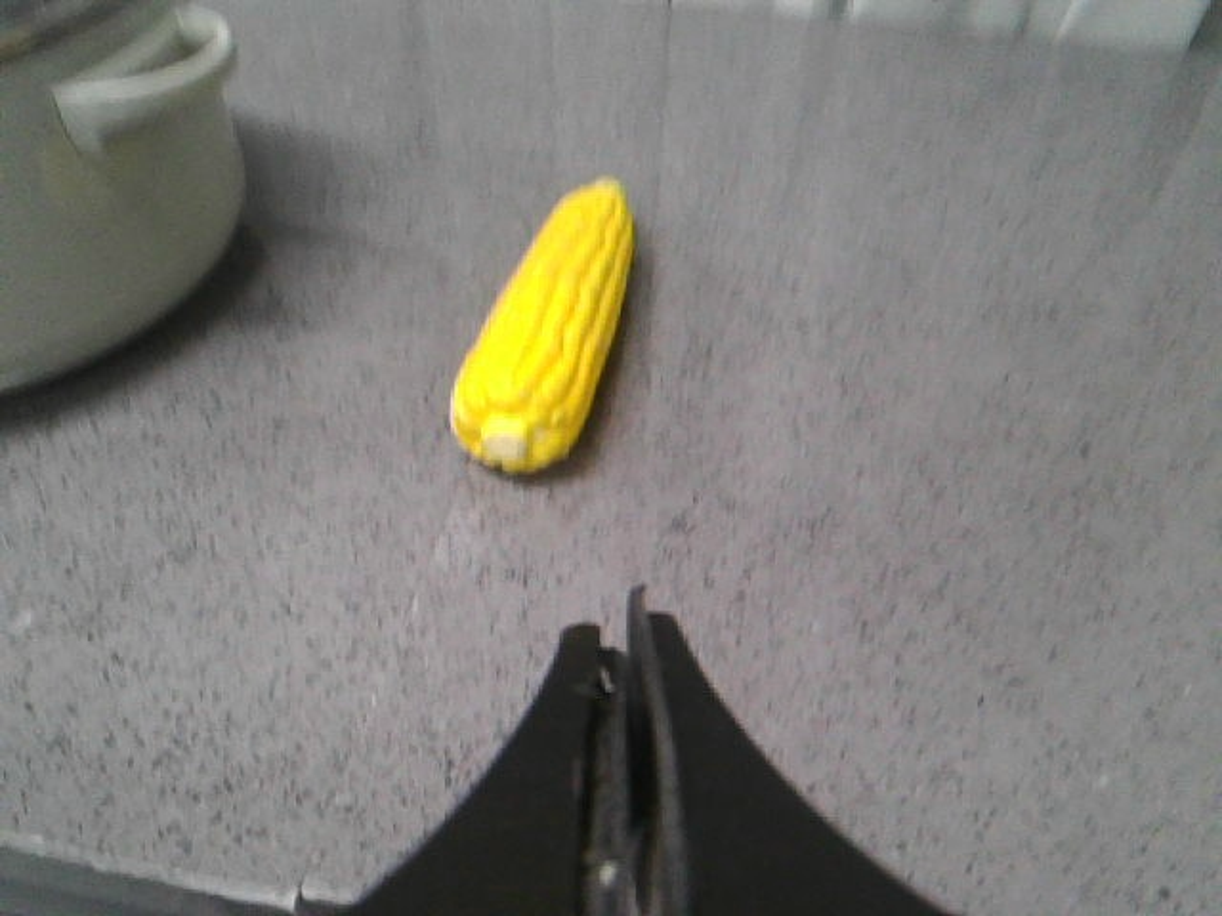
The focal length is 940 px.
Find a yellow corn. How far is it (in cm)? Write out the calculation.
Location: (527, 376)
Opposite edges: (499, 299), (608, 347)
Size in pixels = √((608 - 499)² + (347 - 299)²) = 119 px
Real size ≈ 4.6 cm
Depth = focal length × real size / size in pixels = 940 × 4.6 / 119 = 36.3 cm
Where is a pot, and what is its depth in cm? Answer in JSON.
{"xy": [121, 161], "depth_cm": 34.3}
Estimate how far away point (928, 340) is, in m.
0.424
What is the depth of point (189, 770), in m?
0.279
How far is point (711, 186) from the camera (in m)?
0.510
